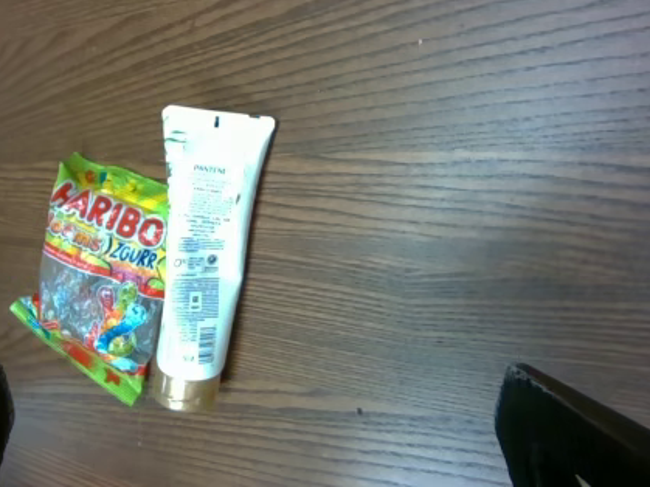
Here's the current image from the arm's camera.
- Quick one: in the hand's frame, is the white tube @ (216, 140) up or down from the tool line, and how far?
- It's 3.2 centimeters down.
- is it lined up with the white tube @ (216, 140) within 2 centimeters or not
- no
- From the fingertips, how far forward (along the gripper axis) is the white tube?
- 26.3 centimeters from the fingertips.
